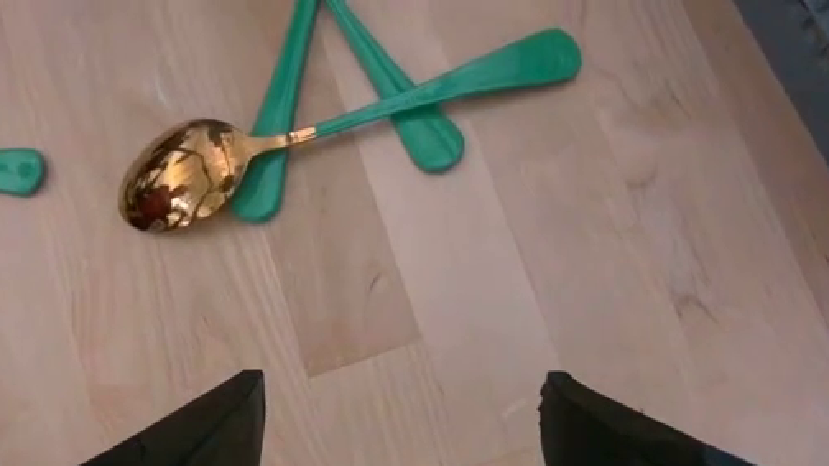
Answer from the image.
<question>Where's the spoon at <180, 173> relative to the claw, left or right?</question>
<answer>left</answer>
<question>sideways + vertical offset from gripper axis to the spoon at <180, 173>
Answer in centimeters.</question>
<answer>left: 8.1; up: 2.7</answer>
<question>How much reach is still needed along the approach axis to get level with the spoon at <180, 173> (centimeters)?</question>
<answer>12.4</answer>
